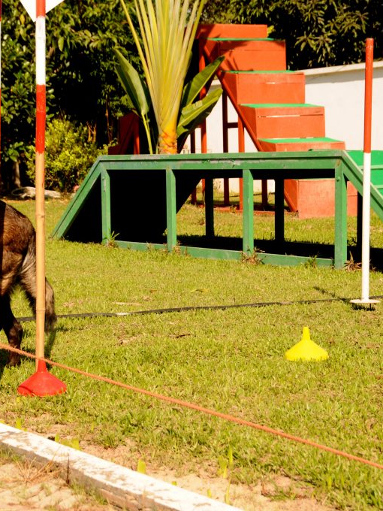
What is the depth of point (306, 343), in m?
5.562
